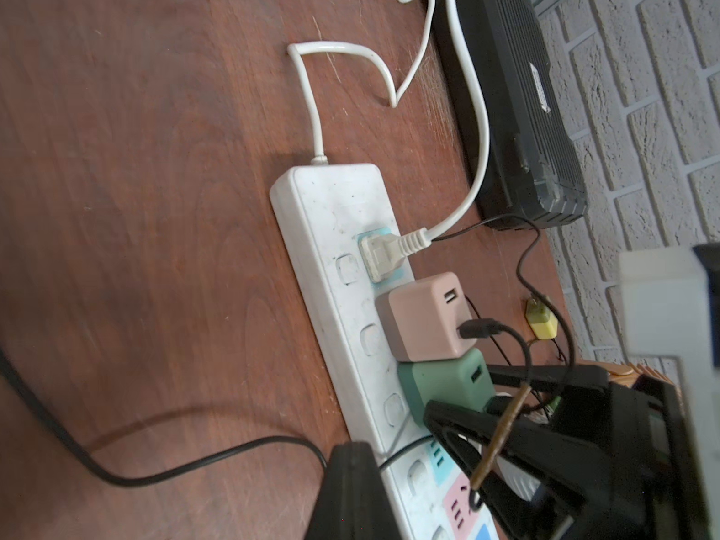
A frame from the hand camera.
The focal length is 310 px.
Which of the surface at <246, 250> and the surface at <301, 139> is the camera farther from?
I'd go with the surface at <301, 139>.

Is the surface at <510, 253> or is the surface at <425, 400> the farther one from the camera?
The surface at <510, 253> is deeper.

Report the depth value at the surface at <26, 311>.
I'd say 105 mm.

